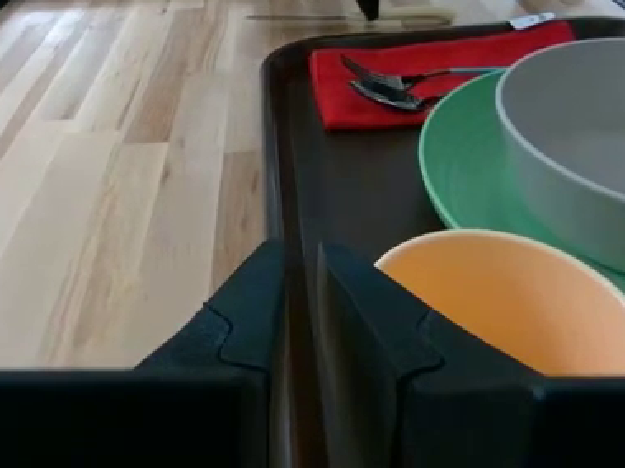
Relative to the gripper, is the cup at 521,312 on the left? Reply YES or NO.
NO
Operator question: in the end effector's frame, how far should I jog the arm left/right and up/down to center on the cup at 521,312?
Aligning the claw with the cup at 521,312 in the tool frame takes 84 millimeters to the right and 56 millimeters down.
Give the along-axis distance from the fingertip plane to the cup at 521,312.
The along-axis distance from the fingertips to the cup at 521,312 works out to 67 millimeters.
